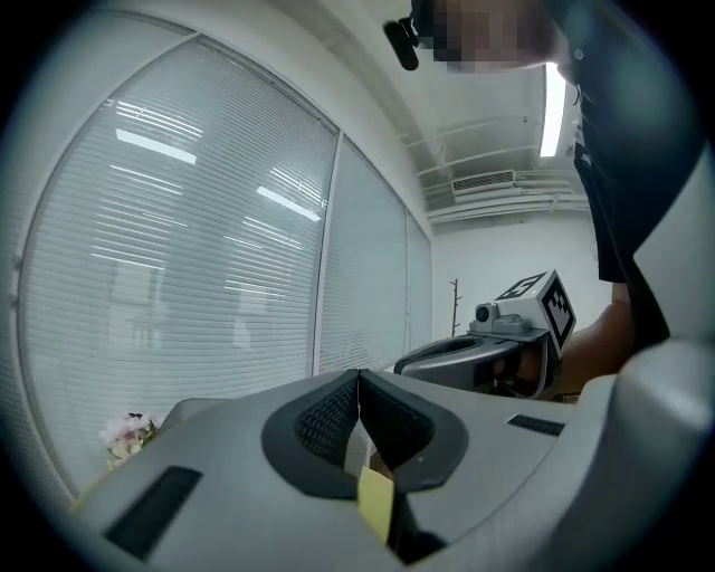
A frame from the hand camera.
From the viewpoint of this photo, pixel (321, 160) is 80.7 centimeters away.
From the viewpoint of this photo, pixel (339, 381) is 9.1 centimeters away.
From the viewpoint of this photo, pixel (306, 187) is 73.5 centimeters away.
